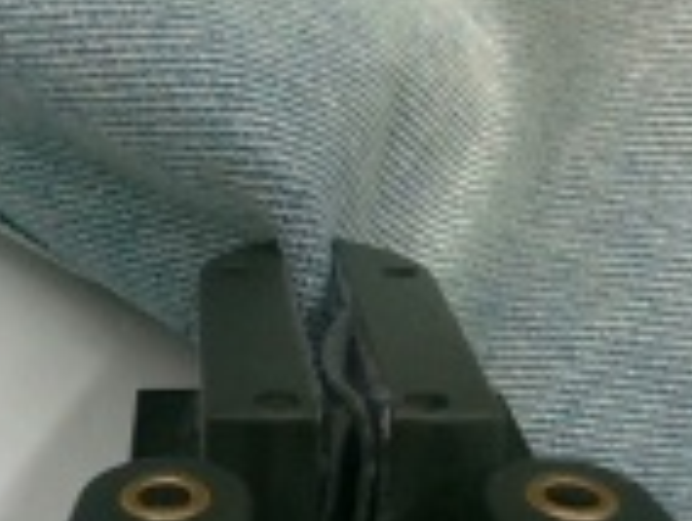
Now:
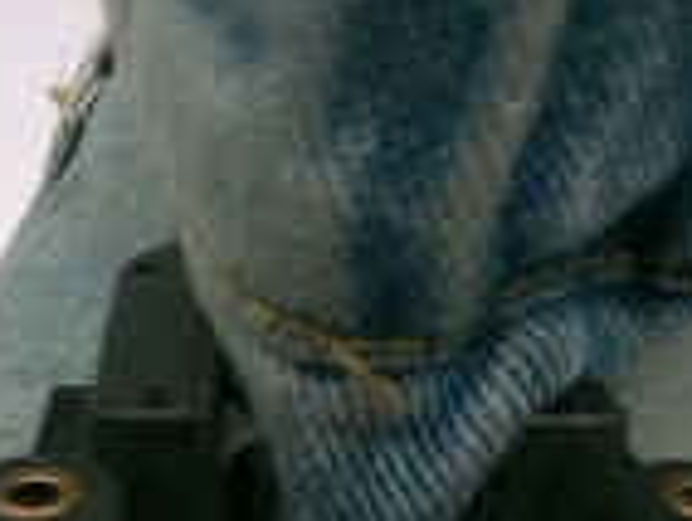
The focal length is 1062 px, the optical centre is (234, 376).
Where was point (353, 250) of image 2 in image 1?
moved
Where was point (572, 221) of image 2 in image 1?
moved
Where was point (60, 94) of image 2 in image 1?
out of view
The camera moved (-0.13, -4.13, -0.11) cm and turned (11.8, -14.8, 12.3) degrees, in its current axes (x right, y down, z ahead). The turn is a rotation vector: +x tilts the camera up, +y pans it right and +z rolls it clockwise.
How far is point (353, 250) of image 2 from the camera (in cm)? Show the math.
Match in image 1: it moved, so can't triangulate
Depth: about 7.9 cm
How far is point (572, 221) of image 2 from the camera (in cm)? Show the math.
Match in image 1: it moved, so can't triangulate
Depth: about 8.3 cm
